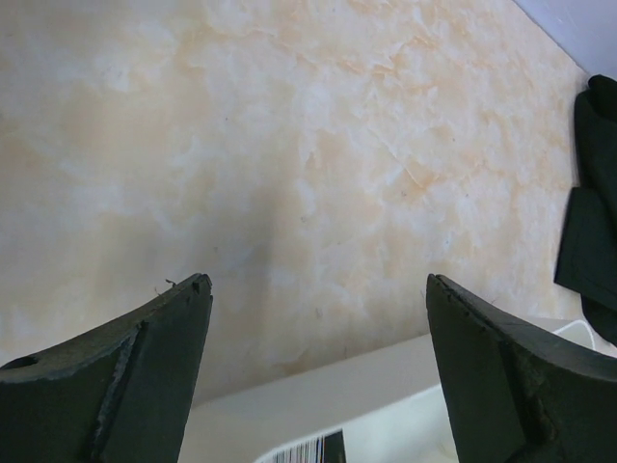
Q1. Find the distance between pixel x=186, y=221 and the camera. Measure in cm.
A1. About 22.8cm.

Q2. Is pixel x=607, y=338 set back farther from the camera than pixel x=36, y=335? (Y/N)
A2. Y.

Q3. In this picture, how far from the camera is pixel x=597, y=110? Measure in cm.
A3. About 53.1cm.

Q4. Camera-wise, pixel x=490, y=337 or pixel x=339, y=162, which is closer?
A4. Pixel x=490, y=337.

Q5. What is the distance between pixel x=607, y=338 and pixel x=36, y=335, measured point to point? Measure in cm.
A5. About 62.6cm.

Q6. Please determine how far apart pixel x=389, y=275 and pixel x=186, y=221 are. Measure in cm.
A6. About 16.1cm.

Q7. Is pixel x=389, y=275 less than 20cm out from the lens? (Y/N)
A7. N.

